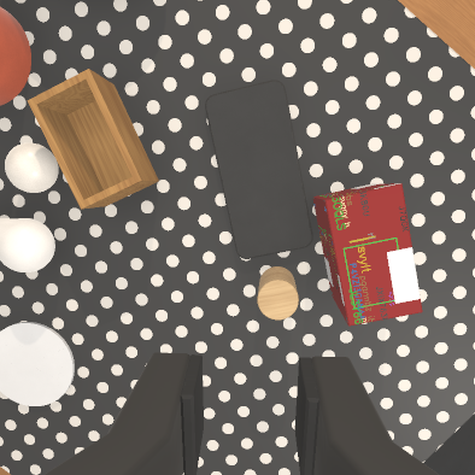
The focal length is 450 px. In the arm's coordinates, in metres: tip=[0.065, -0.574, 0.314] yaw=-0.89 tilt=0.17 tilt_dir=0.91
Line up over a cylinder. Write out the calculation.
Cylinder: pixel (277, 293)
Where the gripper would land: (267, 233)
Gap right in the image ~ 0.010 m
Gap up in the image ~ -0.042 m
Image right, in the arm's axes = (cos(yaw), sin(yaw)) = (cos(-0.89), sin(-0.89)) = (0.629, -0.777)
Image up, in the arm's axes = (-sin(yaw), cos(yaw)) = (0.777, 0.629)
Move = gap right * image right + gap up * image up = 0.010 * (0.629, -0.777) + (-0.042) * (0.777, 0.629) = (-0.026, -0.034) m
Target = tip + move = (0.065, -0.574) + (-0.026, -0.034) = (0.039, -0.608) m
Distance to move = sqrt((-0.026)**2 + (-0.034)**2) = 0.043 m
Lined up before the move (within 0.02 m)? 0.043 >= 0.02, so no
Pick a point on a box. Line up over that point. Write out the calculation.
Box: pixel (369, 252)
Where the gripper would land: (267, 233)
Gap right in the image ~ 0.072 m
Gap up in the image ~ -0.003 m
Image right, in the arm's axes = (cos(yaw), sin(yaw)) = (cos(-0.89), sin(-0.89)) = (0.629, -0.777)
Image up, in the arm's axes = (-sin(yaw), cos(yaw)) = (0.777, 0.629)
Move = gap right * image right + gap up * image up = 0.072 * (0.629, -0.777) + (-0.003) * (0.777, 0.629) = (0.043, -0.058) m
Target = tip + move = (0.065, -0.574) + (0.043, -0.058) = (0.108, -0.632) m
Distance to move = sqrt(0.043**2 + (-0.058)**2) = 0.072 m
Lined up before the move (within 0.02 m)? 0.072 >= 0.02, so no
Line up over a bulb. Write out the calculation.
Bulb: pixel (11, 239)
Where the gripper would land: (267, 233)
Gap right in the image ~ -0.214 m
Gap up in the image ~ -0.004 m
Image right, in the arm's axes = (cos(yaw), sin(yaw)) = (cos(-0.89), sin(-0.89)) = (0.629, -0.777)
Image up, in the arm's axes = (-sin(yaw), cos(yaw)) = (0.777, 0.629)
Move = gap right * image right + gap up * image up = -0.214 * (0.629, -0.777) + (-0.004) * (0.777, 0.629) = (-0.138, 0.164) m
Target = tip + move = (0.065, -0.574) + (-0.138, 0.164) = (-0.073, -0.410) m
Distance to move = sqrt((-0.138)**2 + 0.164**2) = 0.214 m
Lined up before the move (within 0.02 m)? 0.214 >= 0.02, so no
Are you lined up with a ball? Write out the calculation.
Ball: pixel (31, 168)
Where the gripper would land: (267, 233)
Gap right in the image ~ -0.196 m
Gap up in the image ~ 0.055 m
Image right, in the arm's axes = (cos(yaw), sin(yaw)) = (cos(-0.89), sin(-0.89)) = (0.629, -0.777)
Image up, in the arm's axes = (-sin(yaw), cos(yaw)) = (0.777, 0.629)
Move = gap right * image right + gap up * image up = -0.196 * (0.629, -0.777) + 0.055 * (0.777, 0.629) = (-0.081, 0.187) m
Target = tip + move = (0.065, -0.574) + (-0.081, 0.187) = (-0.016, -0.387) m
Distance to move = sqrt((-0.081)**2 + 0.187**2) = 0.204 m
Lined up (within 0.02 m)? 0.204 >= 0.02, so no
